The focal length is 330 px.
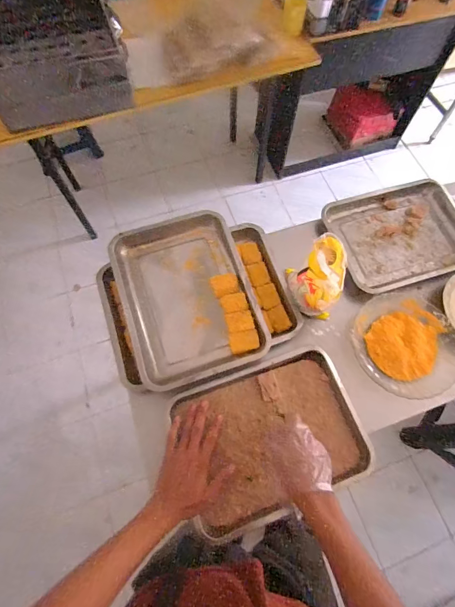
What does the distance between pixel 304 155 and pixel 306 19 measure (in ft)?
2.10

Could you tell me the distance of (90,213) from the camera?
1.75 metres

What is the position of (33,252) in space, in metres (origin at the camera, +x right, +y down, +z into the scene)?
(-1.025, -0.272, 1.777)

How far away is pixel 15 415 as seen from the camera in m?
1.42

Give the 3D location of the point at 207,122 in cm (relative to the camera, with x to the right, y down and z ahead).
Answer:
(-10.6, -97.2, 175.9)

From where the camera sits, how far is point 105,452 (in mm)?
1388

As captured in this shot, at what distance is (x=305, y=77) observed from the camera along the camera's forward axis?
4.806 feet

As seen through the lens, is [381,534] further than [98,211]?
No

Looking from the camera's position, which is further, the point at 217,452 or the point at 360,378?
the point at 360,378

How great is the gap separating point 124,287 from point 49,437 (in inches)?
43.16

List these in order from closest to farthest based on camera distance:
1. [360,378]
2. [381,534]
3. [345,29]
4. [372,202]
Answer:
[360,378], [372,202], [345,29], [381,534]

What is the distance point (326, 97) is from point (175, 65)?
0.81 m

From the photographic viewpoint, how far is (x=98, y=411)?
1.42 meters

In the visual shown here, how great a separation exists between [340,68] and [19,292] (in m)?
1.84

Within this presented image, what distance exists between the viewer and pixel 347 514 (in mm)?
1372

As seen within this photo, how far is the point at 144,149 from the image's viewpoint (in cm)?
173.7

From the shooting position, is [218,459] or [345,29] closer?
[218,459]

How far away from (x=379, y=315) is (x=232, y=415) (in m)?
0.37

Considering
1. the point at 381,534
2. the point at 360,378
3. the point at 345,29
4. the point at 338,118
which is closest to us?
the point at 360,378

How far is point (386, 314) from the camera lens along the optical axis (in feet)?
2.27

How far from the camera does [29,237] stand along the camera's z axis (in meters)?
1.78

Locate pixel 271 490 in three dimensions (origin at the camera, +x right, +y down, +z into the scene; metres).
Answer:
(0.079, 0.330, 0.595)

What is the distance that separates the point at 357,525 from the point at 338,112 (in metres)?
1.88
